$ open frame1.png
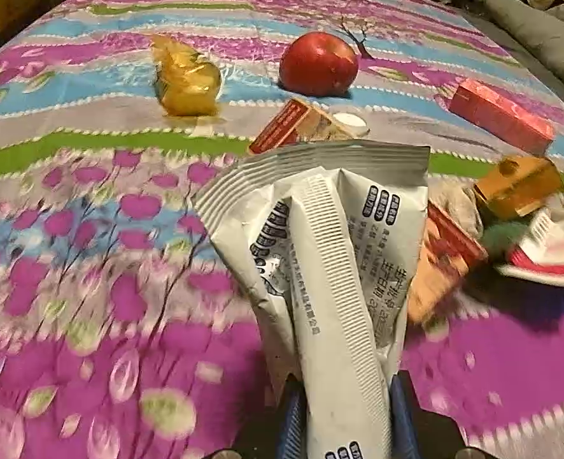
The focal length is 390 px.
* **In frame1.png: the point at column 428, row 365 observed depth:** 18cm
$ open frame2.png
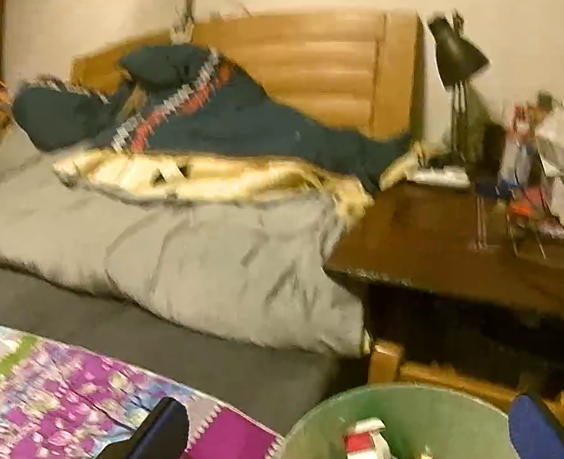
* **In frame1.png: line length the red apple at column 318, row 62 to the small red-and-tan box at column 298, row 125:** 15cm
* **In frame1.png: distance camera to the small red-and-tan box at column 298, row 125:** 25cm
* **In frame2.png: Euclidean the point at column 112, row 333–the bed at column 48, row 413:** 18cm
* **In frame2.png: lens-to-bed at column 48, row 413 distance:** 40cm
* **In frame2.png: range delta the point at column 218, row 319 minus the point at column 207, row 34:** -73cm
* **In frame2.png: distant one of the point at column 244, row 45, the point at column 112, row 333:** the point at column 244, row 45
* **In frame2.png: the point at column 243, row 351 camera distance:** 51cm
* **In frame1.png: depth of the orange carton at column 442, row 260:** 19cm
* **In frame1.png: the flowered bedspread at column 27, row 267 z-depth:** 20cm
